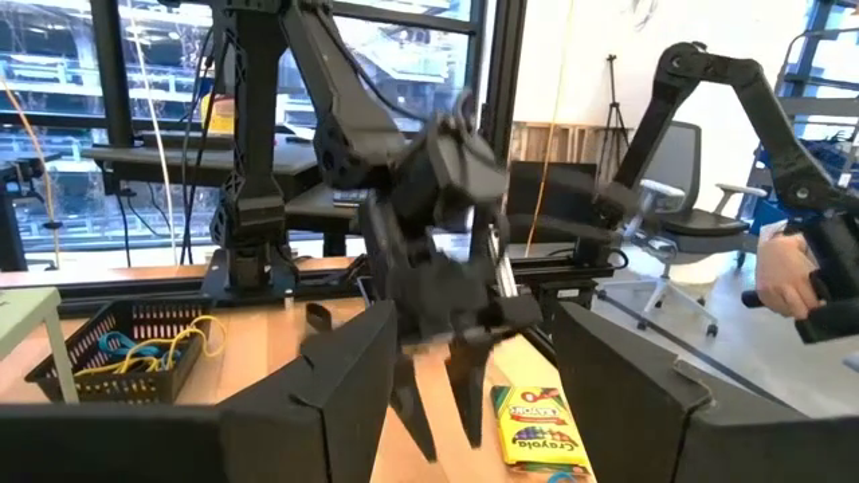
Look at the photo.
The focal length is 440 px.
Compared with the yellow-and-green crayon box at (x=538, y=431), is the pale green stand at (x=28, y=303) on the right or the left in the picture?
left

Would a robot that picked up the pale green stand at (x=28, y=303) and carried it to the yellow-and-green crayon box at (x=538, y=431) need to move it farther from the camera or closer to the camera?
farther

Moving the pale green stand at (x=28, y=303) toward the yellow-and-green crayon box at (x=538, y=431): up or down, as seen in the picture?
down

